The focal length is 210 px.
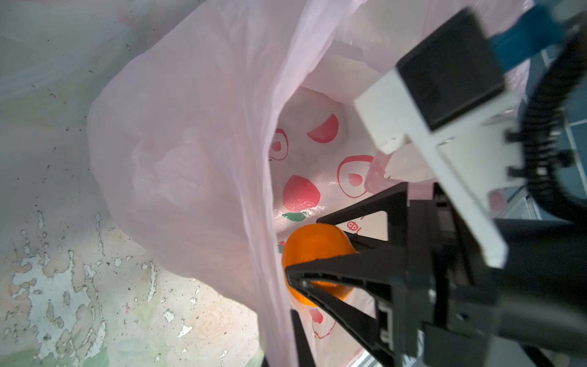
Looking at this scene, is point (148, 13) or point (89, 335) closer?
point (89, 335)

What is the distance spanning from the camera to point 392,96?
0.264 ft

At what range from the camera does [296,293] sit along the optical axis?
160 mm

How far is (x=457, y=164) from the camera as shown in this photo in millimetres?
73

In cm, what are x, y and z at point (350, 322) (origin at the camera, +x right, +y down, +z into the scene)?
(3.9, 7.3, 12.6)

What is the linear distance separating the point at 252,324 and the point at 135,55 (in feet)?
1.103

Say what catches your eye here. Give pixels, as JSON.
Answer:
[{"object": "orange fruit", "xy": [312, 243]}]

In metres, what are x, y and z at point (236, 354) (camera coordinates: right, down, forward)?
(-0.064, 0.188, 0.259)

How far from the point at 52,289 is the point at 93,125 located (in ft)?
0.524

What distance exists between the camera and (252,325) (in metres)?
0.267

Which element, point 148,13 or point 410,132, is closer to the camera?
point 410,132

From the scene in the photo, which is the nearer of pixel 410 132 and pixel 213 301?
pixel 410 132

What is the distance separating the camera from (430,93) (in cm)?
7.7

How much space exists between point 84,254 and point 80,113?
14.0cm

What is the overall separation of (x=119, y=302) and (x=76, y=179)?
129 mm

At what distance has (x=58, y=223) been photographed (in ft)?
0.680

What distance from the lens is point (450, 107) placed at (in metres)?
0.075

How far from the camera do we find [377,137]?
0.086m
